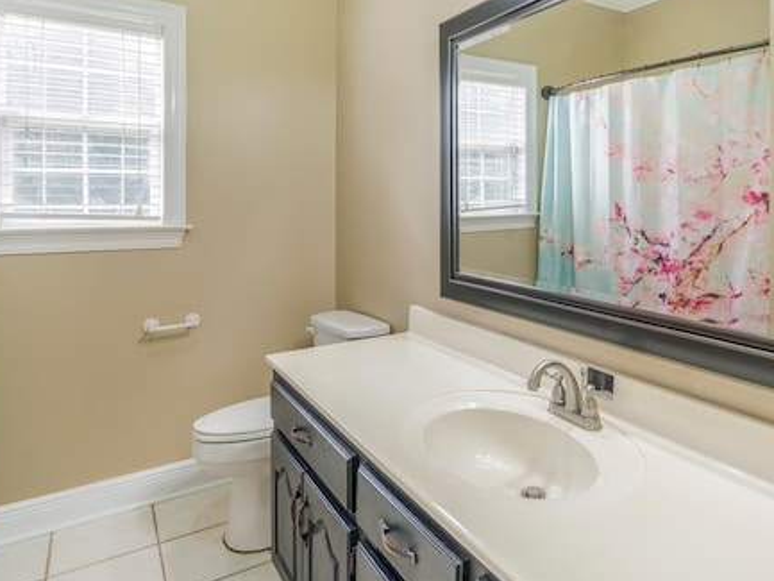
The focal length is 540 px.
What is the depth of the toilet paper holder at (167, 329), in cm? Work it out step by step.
Endpoints: (141, 328), (200, 321)
Physical size ~ 26.4 cm
Size in the image = sqrt((200 - 141)**2 + (328 - 321)**2) = 59 px
Depth = focal length * physical size / size in the image = 540 * 26.4 / 59 = 241.6 cm
